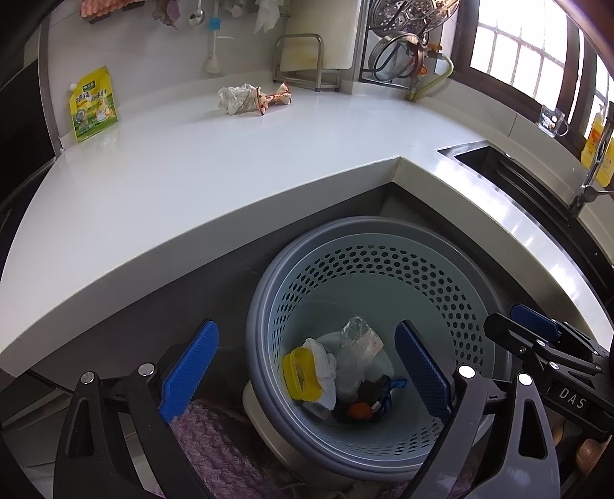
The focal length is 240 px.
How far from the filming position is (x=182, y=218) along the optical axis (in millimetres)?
143

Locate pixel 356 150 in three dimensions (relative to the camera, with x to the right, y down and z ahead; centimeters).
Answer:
(5.4, -11.6, 23.4)

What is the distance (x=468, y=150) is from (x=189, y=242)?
1.528ft

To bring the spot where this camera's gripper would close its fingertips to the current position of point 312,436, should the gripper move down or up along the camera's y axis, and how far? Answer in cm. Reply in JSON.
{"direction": "down", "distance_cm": 8.3}

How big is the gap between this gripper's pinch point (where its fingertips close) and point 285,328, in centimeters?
14.8

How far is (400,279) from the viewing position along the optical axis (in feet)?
1.034

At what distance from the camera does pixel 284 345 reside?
0.269 m

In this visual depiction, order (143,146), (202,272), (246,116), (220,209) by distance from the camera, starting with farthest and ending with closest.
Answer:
(246,116) > (143,146) > (202,272) > (220,209)

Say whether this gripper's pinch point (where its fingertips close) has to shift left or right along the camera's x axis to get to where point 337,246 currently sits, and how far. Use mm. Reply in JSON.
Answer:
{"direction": "right", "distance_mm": 35}

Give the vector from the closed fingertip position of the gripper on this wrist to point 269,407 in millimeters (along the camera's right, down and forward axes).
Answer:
(-25, 68, 4)

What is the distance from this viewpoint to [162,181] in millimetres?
174

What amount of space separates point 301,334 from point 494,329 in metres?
0.260

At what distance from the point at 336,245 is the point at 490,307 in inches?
7.79

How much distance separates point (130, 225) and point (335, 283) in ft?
0.836

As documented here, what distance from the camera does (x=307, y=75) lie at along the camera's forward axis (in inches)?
20.31

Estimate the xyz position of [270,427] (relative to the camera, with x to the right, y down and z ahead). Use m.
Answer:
(-0.062, 0.288, 0.318)

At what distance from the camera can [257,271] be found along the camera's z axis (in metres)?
0.223

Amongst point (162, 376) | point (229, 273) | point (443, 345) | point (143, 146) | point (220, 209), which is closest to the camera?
point (162, 376)

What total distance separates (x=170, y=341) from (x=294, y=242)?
158 millimetres

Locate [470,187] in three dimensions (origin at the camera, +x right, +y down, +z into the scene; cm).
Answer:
(19.1, -8.2, 22.0)

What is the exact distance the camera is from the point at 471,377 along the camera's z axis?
6.1 centimetres

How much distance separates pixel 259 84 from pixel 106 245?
2.196ft

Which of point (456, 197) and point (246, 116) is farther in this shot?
point (246, 116)

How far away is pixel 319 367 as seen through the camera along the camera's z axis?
0.292 meters

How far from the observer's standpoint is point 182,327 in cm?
19.0

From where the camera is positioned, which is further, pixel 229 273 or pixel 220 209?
pixel 229 273

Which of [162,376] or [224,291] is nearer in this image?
[162,376]
